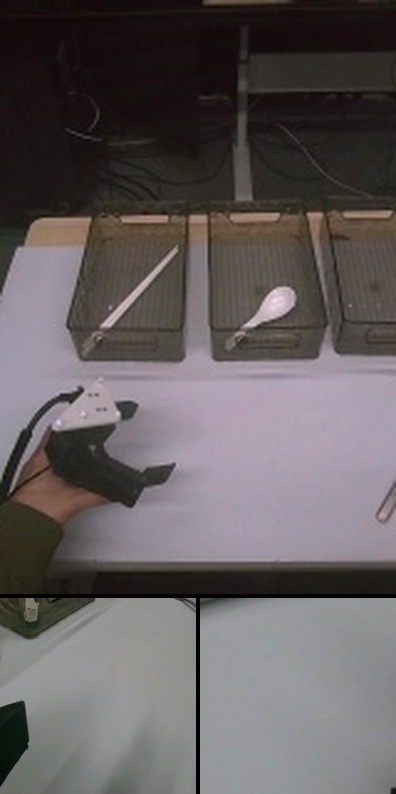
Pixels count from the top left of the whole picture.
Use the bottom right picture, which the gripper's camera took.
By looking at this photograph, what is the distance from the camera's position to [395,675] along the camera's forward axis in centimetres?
11.8

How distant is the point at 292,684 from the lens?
127 millimetres

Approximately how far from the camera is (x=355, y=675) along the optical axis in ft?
0.401

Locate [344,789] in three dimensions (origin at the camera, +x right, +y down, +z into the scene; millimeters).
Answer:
(13, 26, 111)

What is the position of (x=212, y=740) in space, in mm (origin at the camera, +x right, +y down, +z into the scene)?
(-24, 13, 128)

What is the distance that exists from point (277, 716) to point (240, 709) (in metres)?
0.012

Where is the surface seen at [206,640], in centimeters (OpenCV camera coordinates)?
(-2.7, -1.7, 14.1)

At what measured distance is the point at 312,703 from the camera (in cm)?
12.3

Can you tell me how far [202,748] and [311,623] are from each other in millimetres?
49

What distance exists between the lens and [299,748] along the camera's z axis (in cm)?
11.9

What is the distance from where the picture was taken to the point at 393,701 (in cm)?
11.6

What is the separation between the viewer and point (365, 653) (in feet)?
0.406

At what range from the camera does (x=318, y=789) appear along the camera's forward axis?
114mm

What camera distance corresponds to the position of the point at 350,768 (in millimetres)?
113

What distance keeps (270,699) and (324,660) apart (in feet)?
0.065

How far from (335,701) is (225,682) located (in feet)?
0.114

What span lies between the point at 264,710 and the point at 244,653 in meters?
0.021
